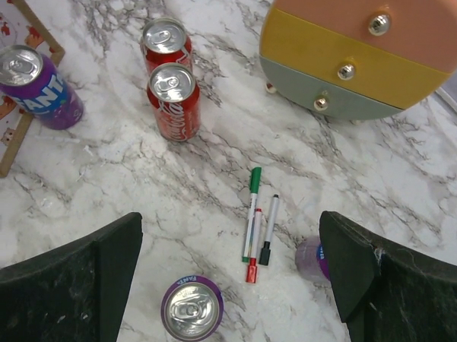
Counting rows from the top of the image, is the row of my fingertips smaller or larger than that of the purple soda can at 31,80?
larger
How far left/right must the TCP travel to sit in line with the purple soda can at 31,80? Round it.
23 cm left
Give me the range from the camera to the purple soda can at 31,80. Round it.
34 cm
